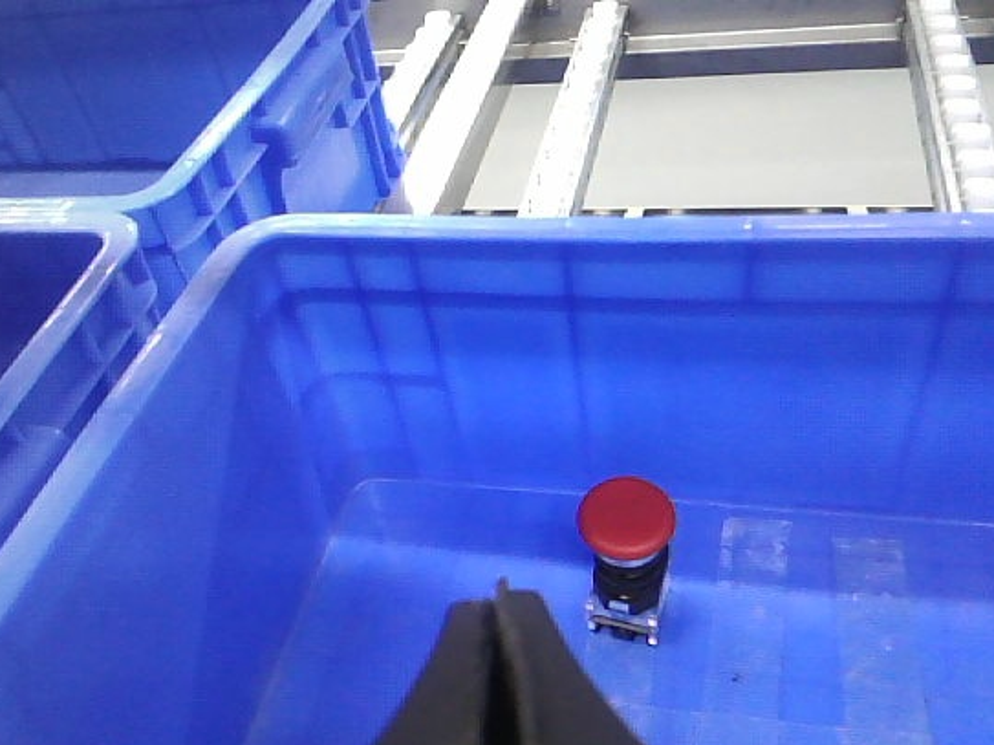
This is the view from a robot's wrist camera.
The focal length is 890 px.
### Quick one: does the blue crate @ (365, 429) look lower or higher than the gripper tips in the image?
Higher.

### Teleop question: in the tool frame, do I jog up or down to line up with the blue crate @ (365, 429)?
Down.

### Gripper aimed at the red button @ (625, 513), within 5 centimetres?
No.

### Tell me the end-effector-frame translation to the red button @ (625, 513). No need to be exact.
Right by 5 centimetres, then down by 9 centimetres, then forward by 22 centimetres.

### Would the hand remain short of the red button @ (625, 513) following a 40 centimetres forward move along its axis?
No.

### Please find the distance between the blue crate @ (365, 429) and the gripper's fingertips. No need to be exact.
34 centimetres.

